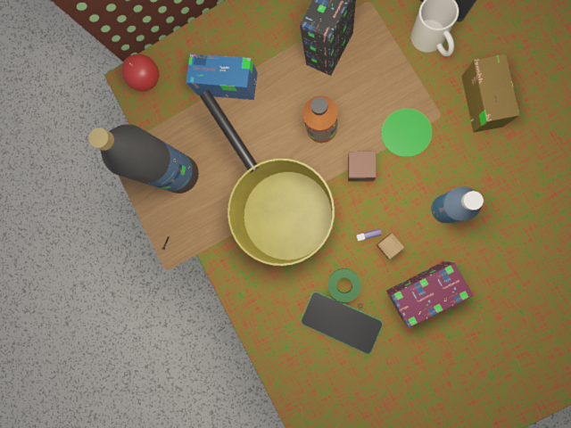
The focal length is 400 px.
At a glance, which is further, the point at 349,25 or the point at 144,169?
the point at 349,25

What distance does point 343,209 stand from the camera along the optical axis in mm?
849

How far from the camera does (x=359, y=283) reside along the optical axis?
2.674 feet

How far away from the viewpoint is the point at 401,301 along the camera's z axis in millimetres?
748

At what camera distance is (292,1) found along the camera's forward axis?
89.6 centimetres

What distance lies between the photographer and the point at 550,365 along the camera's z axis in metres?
0.778

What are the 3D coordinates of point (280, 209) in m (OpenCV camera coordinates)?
(-0.010, -0.009, 0.861)

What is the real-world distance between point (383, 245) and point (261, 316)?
29.5 cm

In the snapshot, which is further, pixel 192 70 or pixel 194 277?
pixel 194 277

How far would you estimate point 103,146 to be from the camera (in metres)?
0.590

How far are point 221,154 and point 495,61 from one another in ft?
1.886

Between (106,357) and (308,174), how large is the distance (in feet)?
3.900

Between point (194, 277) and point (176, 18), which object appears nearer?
point (176, 18)

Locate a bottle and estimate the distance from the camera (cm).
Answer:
(457, 205), 68.9 cm

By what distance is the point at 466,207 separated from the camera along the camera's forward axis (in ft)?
2.181

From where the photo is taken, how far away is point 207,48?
0.913m

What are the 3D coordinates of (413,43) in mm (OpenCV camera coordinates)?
(271, -362, 851)

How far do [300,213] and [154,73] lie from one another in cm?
44.0

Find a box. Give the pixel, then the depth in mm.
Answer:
[222, 76], 825 mm
